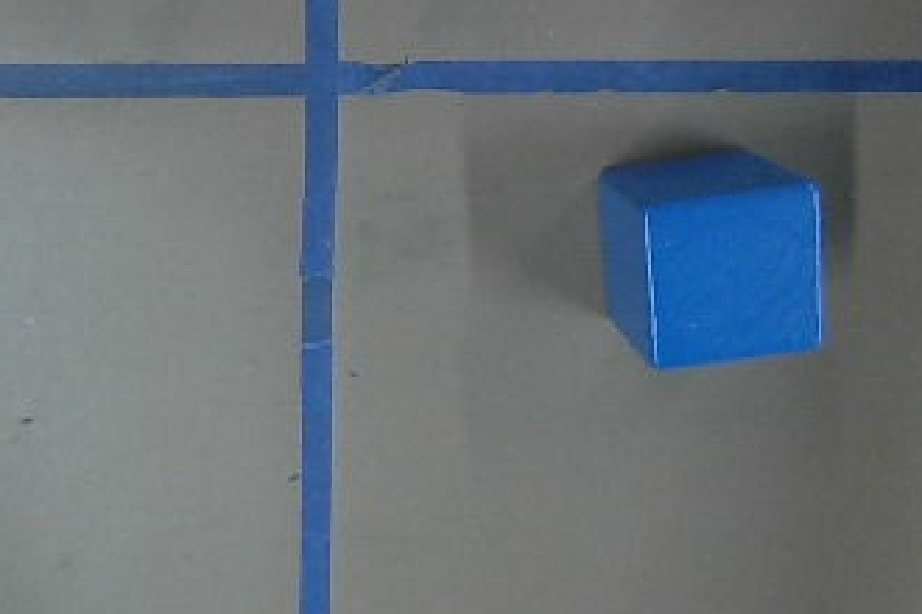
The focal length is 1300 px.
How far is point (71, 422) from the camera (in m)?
0.420
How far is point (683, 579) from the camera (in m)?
0.443
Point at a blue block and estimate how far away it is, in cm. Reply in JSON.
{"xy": [711, 255], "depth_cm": 35.7}
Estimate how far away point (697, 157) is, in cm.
40.0
